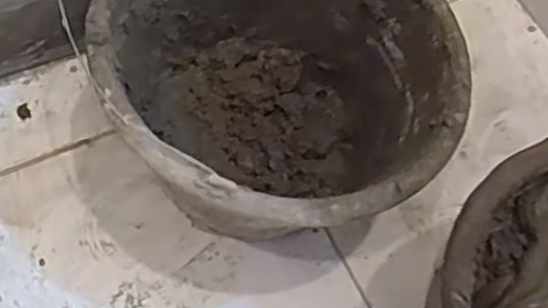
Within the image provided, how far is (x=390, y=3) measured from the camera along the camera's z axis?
609 millimetres

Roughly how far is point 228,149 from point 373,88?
0.148 metres

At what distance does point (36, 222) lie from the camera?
0.642 m

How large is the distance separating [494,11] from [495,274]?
0.416 m

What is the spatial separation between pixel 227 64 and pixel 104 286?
24.9 cm

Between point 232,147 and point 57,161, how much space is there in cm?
17.1

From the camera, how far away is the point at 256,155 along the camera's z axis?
69.2 centimetres

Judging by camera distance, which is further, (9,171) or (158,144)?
(9,171)

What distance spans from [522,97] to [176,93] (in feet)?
1.254

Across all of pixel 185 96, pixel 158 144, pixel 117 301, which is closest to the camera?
pixel 158 144

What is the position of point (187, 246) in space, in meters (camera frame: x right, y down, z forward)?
(-0.082, 0.086, 0.655)

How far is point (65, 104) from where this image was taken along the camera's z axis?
691 millimetres

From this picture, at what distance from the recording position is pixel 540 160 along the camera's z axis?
20.39 inches

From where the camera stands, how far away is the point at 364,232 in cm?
69.6

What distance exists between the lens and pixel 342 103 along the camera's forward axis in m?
0.713

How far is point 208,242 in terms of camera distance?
66.0 centimetres

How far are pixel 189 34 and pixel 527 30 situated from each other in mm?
390

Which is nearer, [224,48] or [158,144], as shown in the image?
[158,144]

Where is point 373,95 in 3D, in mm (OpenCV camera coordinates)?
(90, -55, 670)

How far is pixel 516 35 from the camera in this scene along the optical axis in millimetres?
820

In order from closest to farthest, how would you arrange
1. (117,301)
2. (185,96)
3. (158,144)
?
1. (158,144)
2. (117,301)
3. (185,96)

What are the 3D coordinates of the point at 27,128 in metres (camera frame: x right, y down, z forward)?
(-0.245, -0.025, 0.673)
